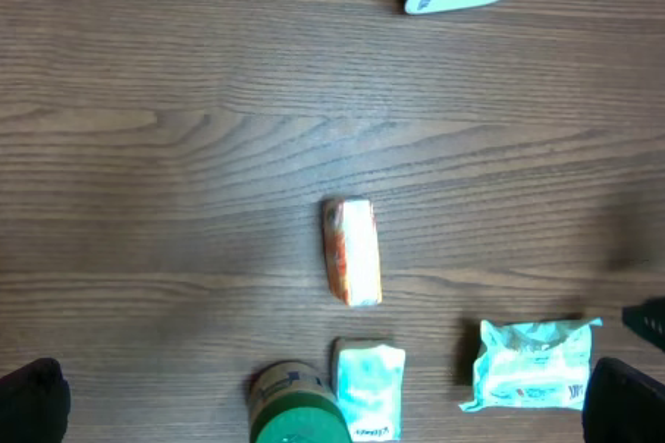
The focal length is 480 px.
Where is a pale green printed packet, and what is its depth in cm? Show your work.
Location: (535, 358)
Opposite edges: (530, 322), (531, 406)
Apparent size = √((531 − 530)² + (406 − 322)²) = 84 px
Physical size ≈ 6.6 cm
Distance = focal length × physical size ÷ apparent size = 480 × 6.6 ÷ 84 = 37.7 cm
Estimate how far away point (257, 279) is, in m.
0.374
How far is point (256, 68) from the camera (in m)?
0.367
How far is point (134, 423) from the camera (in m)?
0.368
